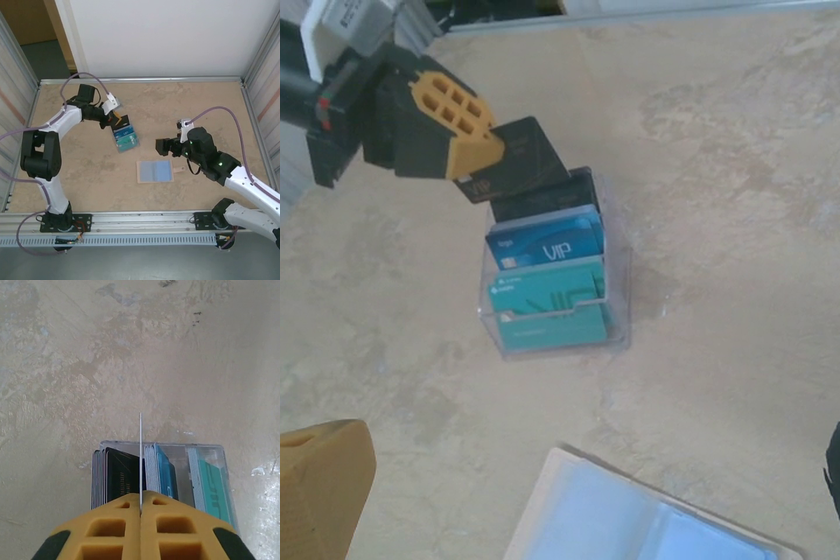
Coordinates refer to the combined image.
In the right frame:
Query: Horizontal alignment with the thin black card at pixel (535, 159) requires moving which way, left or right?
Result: left
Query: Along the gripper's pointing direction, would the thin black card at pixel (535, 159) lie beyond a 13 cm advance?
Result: yes
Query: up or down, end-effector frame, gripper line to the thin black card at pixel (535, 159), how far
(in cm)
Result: 0.4 cm up
